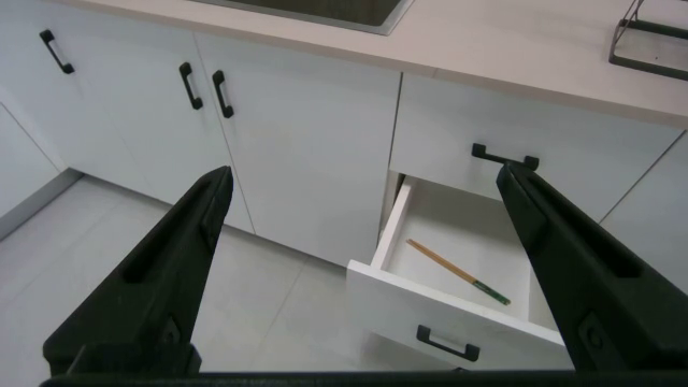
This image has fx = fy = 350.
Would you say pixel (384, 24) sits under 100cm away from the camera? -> yes
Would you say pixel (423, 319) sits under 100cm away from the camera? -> yes
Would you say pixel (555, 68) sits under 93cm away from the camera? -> yes
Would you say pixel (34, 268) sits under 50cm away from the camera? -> no
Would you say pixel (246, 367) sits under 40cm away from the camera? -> no
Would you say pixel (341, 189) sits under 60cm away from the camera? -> no
